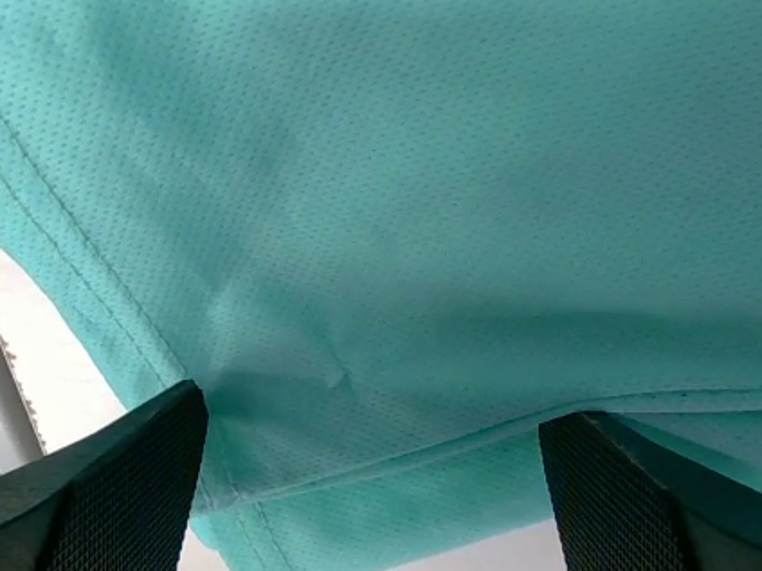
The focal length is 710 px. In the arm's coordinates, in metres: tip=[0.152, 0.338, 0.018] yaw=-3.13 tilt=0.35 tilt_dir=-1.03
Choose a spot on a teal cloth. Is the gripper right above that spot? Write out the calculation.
Teal cloth: at (427, 168)
Going straight down, the gripper lands at: (367, 395)
Gap right in the image: about 0.011 m
Gap up in the image: about 0.051 m
Image right, in the arm's axes = (cos(yaw), sin(yaw)) = (cos(-3.13), sin(-3.13)) = (-1.000, -0.012)
Image up, in the arm's axes = (-sin(yaw), cos(yaw)) = (0.012, -1.000)
Move = gap right * image right + gap up * image up = 0.011 * (-1.000, -0.012) + 0.051 * (0.012, -1.000) = (-0.010, -0.051) m
Target = tip + move = (0.152, 0.338) + (-0.010, -0.051) = (0.142, 0.287) m
Length of the move = sqrt((-0.010)^2 + (-0.051)^2) = 0.052 m
Lined up (within 0.02 m)? 0.052 >= 0.02, so no
